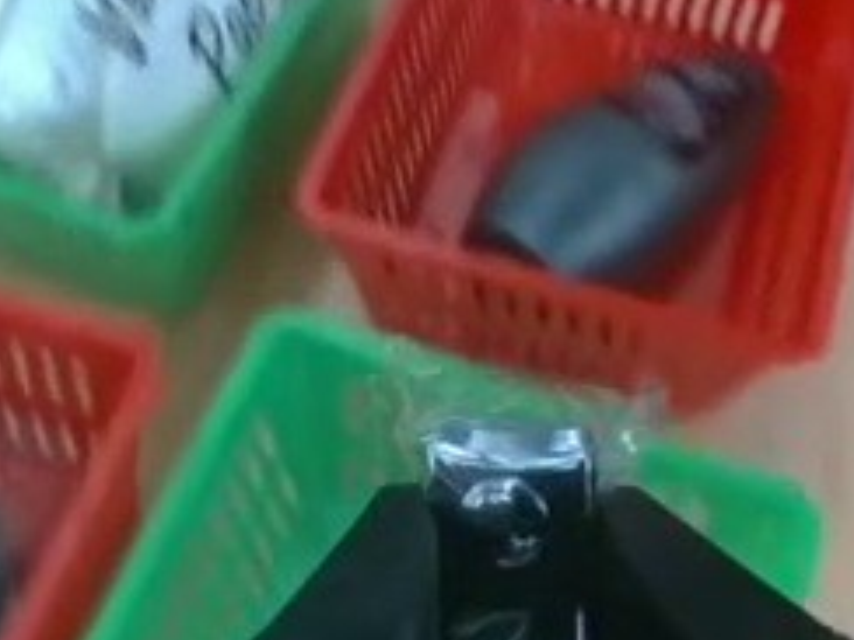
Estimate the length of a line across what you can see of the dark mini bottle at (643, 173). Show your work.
Actual size ≈ 4.6 cm
Edges: (552, 112), (712, 219)
Size in the image = √((712 − 552)² + (219 − 112)²) = 192 px
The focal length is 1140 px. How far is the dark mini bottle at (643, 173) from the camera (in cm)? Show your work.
Distance = focal length × actual size ÷ size in the image = 1140 × 4.6 ÷ 192 = 27.3 cm
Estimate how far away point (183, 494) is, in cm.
20.8
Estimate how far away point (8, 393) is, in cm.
24.7
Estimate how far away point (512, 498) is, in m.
0.095
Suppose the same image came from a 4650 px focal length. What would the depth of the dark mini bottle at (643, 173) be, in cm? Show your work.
Distance = focal length × actual size ÷ size in the image = 4650 × 4.6 ÷ 192 = 111.4 cm
